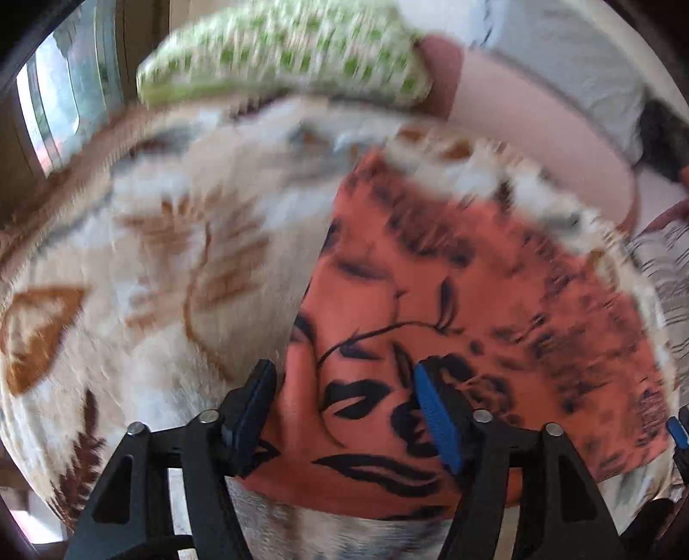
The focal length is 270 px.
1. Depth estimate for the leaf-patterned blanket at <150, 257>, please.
Around 15.8 cm
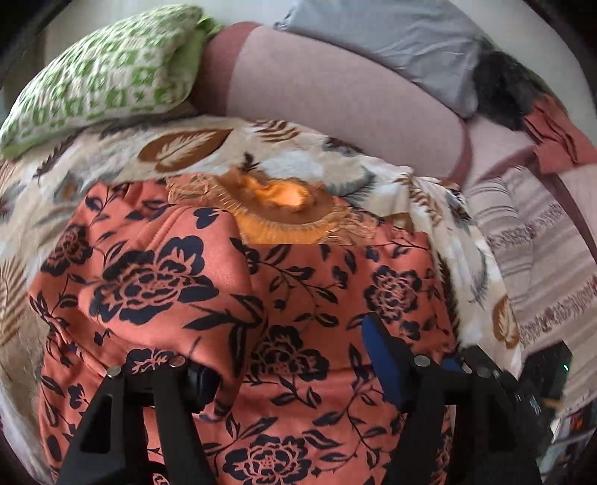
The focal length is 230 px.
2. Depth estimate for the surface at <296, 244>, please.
Around 26.3 cm
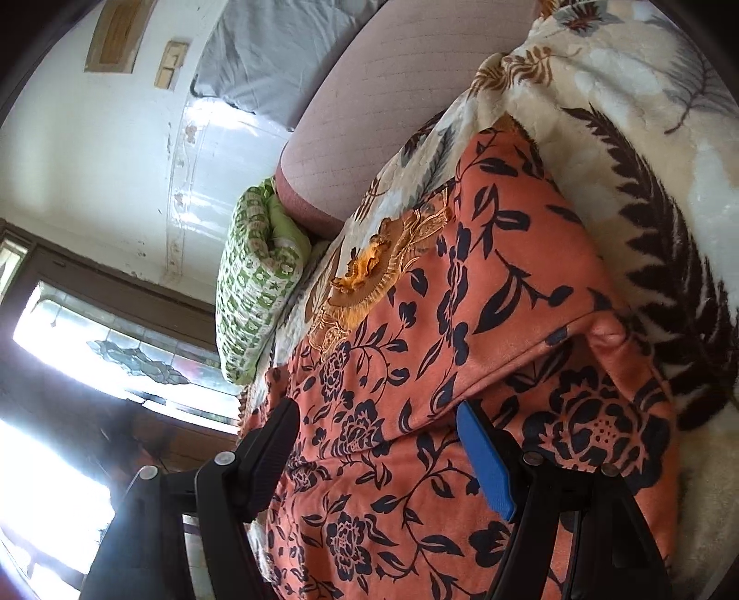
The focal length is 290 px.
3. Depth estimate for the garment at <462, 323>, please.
Around 14.2 cm
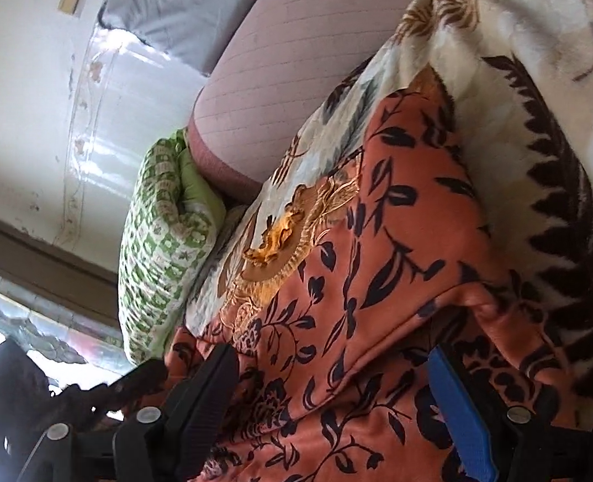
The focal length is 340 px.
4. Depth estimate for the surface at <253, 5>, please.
Around 51.7 cm
